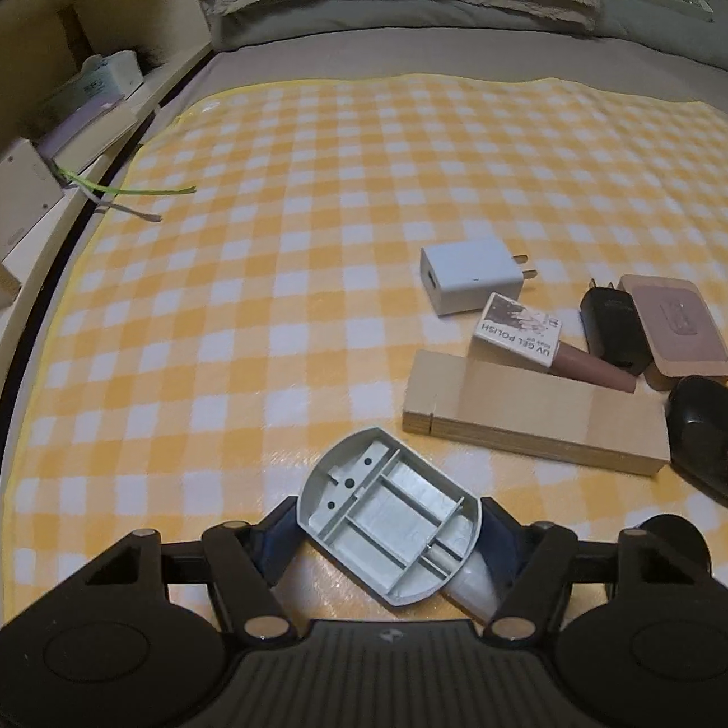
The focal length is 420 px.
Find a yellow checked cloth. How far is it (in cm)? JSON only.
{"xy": [218, 342], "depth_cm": 21.0}
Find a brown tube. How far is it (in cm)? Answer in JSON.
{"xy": [573, 362], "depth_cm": 18.8}
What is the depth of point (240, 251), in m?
0.24
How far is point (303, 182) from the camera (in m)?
0.28
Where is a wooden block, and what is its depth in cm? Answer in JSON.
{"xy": [467, 400], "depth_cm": 17.2}
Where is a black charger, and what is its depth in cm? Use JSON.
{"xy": [613, 330], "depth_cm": 19.5}
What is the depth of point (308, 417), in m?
0.19
